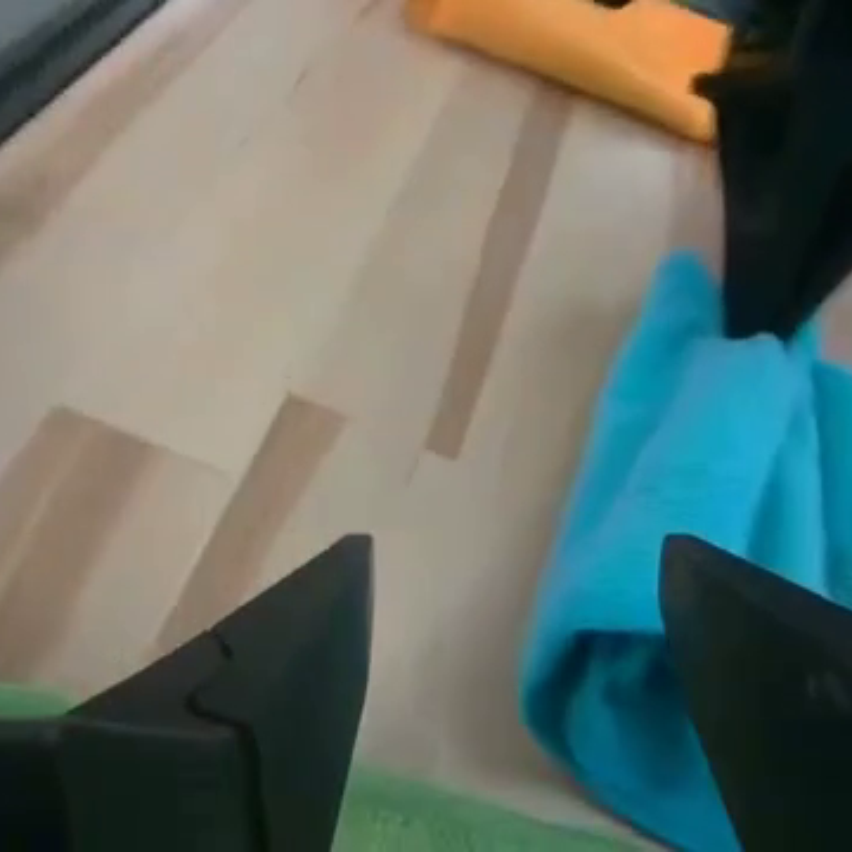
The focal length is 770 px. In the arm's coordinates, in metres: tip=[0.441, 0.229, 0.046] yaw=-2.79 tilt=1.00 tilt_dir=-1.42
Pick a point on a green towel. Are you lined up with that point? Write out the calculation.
Green towel: pixel (403, 815)
Going straight down, the gripper lands at: (412, 682)
Gap right in the image ≈ -0.002 m
Gap up in the image ≈ -0.025 m
Image right, in the arm's axes = (cos(yaw), sin(yaw)) = (cos(-2.79), sin(-2.79)) = (-0.939, -0.344)
Image up, in the arm's axes = (-sin(yaw), cos(yaw)) = (0.344, -0.939)
Move = gap right × image right + gap up × image up = -0.002 × (-0.939, -0.344) + (-0.025) × (0.344, -0.939) = (-0.007, 0.024) m
Goal = tip + move = (0.441, 0.229) + (-0.007, 0.024) = (0.434, 0.253) m
Distance to move = √((-0.007)² + 0.024²) = 0.025 m
Lined up (within 0.02 m)? 0.025 ≥ 0.02, so no
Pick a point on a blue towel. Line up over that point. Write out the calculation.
Blue towel: pixel (756, 450)
Going straight down, the gripper lands at: (412, 682)
Gap right in the image ≈ 0.074 m
Gap up in the image ≈ 0.051 m
Image right, in the arm's axes = (cos(yaw), sin(yaw)) = (cos(-2.79), sin(-2.79)) = (-0.939, -0.344)
Image up, in the arm's axes = (-sin(yaw), cos(yaw)) = (0.344, -0.939)
Move = gap right × image right + gap up × image up = 0.074 × (-0.939, -0.344) + 0.051 × (0.344, -0.939) = (-0.052, -0.073) m
Goal = tip + move = (0.441, 0.229) + (-0.052, -0.073) = (0.389, 0.156) m
Distance to move = √((-0.052)² + (-0.073)²) = 0.090 m
Lined up before the move (within 0.02 m)? 0.090 ≥ 0.02, so no
